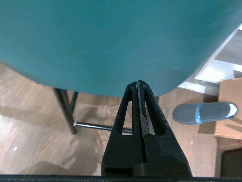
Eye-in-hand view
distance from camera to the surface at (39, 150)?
0.84m
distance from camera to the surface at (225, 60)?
0.92m
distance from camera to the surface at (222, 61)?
0.91m
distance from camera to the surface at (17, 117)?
0.91m
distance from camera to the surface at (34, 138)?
0.86m
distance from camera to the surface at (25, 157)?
0.83m
